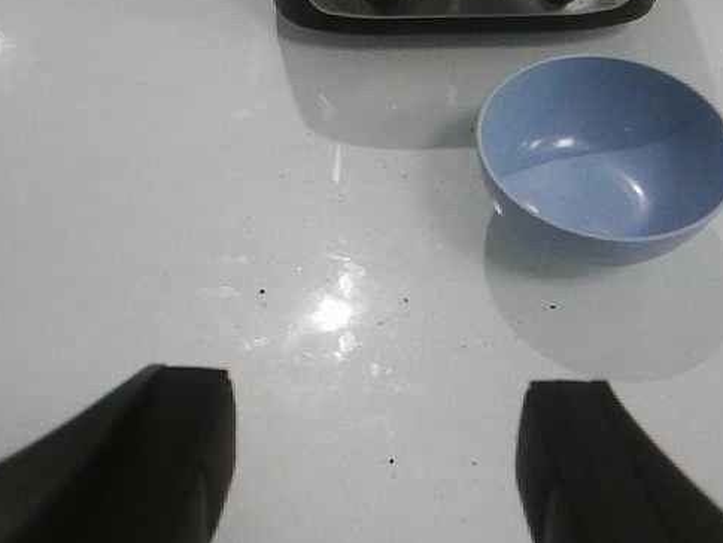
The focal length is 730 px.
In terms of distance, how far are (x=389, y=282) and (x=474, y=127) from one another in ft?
0.435

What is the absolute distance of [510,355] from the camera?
0.372 m

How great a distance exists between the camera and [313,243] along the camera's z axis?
16.43 inches

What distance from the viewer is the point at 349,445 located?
349 mm

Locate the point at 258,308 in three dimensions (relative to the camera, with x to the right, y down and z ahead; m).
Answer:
(-0.055, 0.019, 0.394)

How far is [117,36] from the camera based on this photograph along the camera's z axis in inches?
20.81

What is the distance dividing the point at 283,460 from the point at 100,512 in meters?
0.268

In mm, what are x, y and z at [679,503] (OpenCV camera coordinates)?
(36, 26, 83)

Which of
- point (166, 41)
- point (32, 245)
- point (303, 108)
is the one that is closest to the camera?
point (32, 245)

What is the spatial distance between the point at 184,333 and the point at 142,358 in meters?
0.024

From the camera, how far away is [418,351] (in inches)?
14.77

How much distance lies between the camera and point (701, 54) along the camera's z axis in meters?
0.499

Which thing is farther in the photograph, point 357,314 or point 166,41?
point 166,41

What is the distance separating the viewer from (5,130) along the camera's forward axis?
18.78 inches

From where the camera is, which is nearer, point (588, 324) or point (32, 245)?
point (588, 324)

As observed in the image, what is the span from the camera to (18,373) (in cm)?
37.7

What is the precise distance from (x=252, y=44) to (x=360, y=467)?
31.8 cm

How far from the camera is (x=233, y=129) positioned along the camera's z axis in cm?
47.3

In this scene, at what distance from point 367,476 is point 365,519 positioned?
19 millimetres

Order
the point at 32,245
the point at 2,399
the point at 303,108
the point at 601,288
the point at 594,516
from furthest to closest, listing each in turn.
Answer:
the point at 303,108 > the point at 32,245 > the point at 601,288 > the point at 2,399 > the point at 594,516

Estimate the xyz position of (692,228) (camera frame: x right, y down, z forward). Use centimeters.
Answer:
(15.7, -2.0, 34.3)

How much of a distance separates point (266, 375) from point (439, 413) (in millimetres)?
89

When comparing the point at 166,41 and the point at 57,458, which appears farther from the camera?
the point at 166,41
